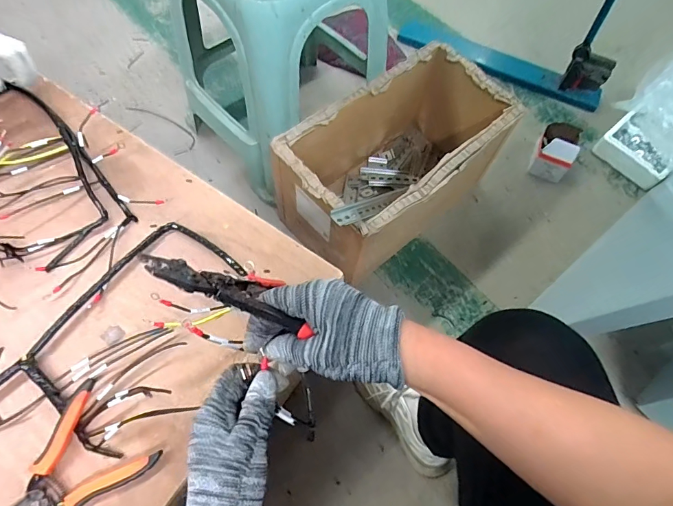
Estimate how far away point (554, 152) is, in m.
1.001
